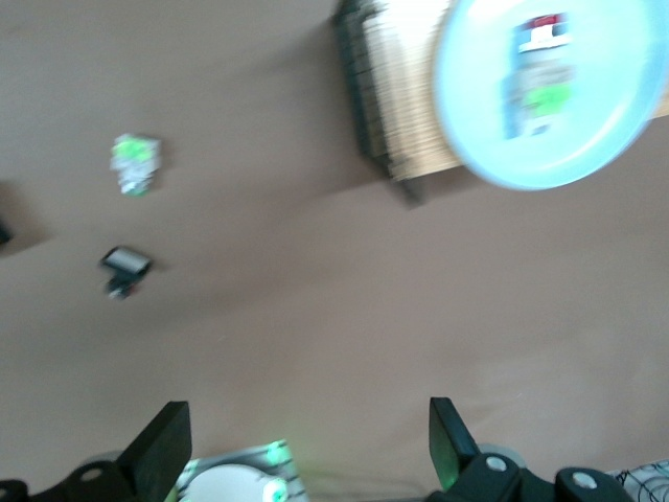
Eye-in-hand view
estimated depth of the pale-blue plate at (470, 105) (metres):
0.319
